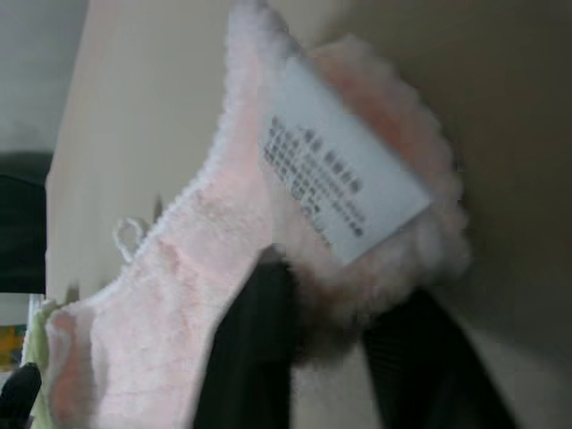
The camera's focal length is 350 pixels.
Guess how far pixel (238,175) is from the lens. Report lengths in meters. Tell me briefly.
The depth is 0.123 m.
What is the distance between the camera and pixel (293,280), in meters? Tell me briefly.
I'd estimate 0.065 m.
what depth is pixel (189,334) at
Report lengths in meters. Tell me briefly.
It's about 0.152 m away.
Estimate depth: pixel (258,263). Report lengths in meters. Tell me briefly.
Approximately 0.071 m.
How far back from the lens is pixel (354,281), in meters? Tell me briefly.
Maybe 0.065 m.
